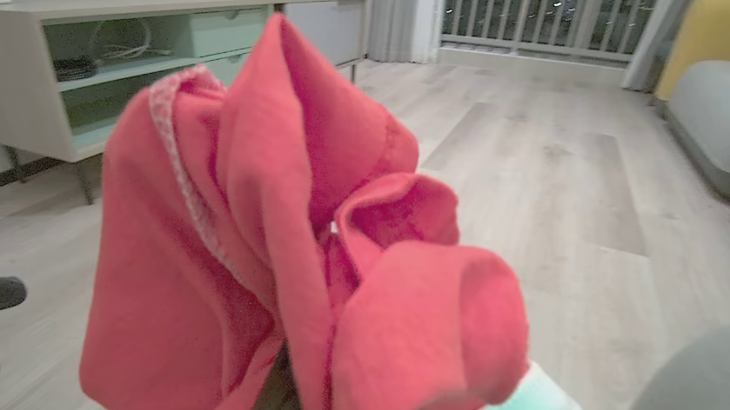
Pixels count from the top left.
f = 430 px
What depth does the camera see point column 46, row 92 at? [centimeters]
108.0 cm or so.
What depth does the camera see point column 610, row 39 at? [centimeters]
371.0 cm or so.
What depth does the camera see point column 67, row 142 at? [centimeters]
113.5 cm or so.
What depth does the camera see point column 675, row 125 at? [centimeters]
239.1 cm or so.
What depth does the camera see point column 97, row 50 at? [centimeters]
144.9 cm or so.
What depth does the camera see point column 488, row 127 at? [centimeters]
226.4 cm or so.
